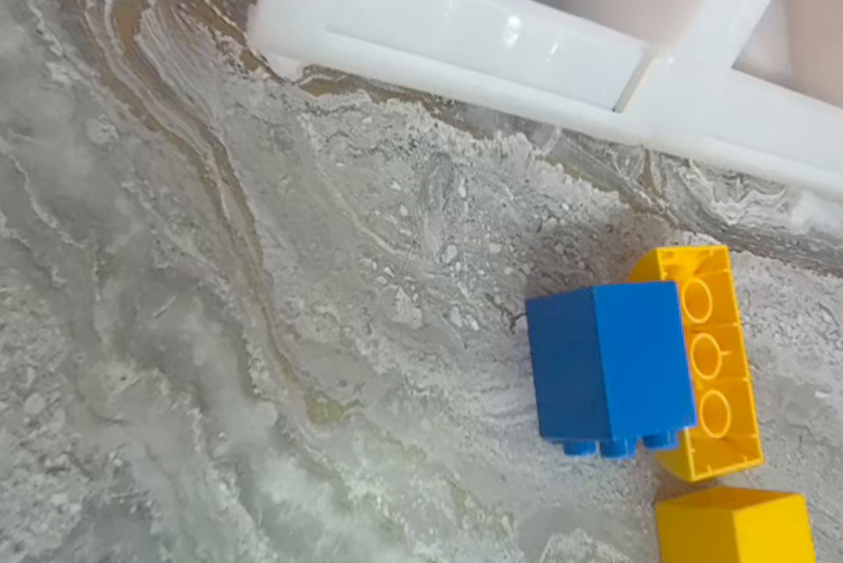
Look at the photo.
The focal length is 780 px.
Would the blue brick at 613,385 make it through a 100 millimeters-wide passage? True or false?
True.
